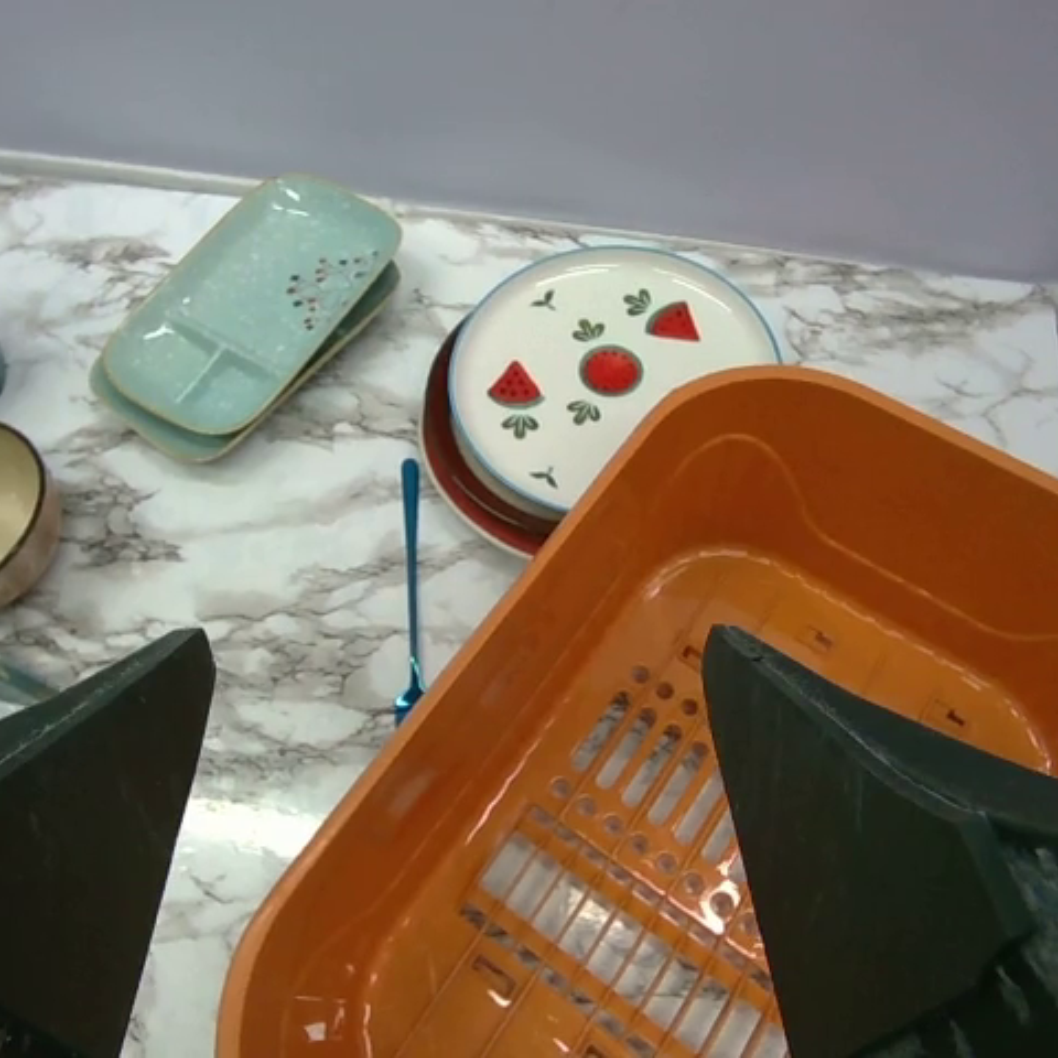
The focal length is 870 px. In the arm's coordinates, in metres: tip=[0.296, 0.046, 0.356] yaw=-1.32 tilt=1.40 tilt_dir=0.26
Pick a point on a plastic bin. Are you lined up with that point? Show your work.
Plastic bin: at (523, 891)
Where the gripper would land if lowered straight down: (511, 902)
Offset right in the image ≈ 0.006 m
Offset up in the image ≈ 0.006 m
Image right, in the arm's axes = (cos(yaw), sin(yaw)) = (cos(-1.32), sin(-1.32)) = (0.248, -0.969)
Image up, in the arm's axes = (-sin(yaw), cos(yaw)) = (0.969, 0.248)
Move = offset right × image right + offset up × image up = 0.006 × (0.248, -0.969) + 0.006 × (0.969, 0.248) = (0.007, -0.004) m
Goal = tip + move = (0.296, 0.046) + (0.007, -0.004) = (0.303, 0.042) m
Distance to move = √(0.007² + (-0.004)²) = 0.008 m
Lined up (within 0.02 m)? 0.008 < 0.02, so yes
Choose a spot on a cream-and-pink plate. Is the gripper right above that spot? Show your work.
Cream-and-pink plate: at (574, 351)
Where the gripper would land if lowered straight down: (511, 902)
Offset right in the image ≈ 0.049 m
Offset up in the image ≈ 0.332 m
Image right, in the arm's axes = (cos(yaw), sin(yaw)) = (cos(-1.32), sin(-1.32)) = (0.248, -0.969)
Image up, in the arm's axes = (-sin(yaw), cos(yaw)) = (0.969, 0.248)
Move = offset right × image right + offset up × image up = 0.049 × (0.248, -0.969) + 0.332 × (0.969, 0.248) = (0.334, 0.035) m
Goal = tip + move = (0.296, 0.046) + (0.334, 0.035) = (0.630, 0.081) m
Distance to move = √(0.334² + 0.035²) = 0.336 m
Lined up (within 0.02 m)? 0.336 ≥ 0.02, so no
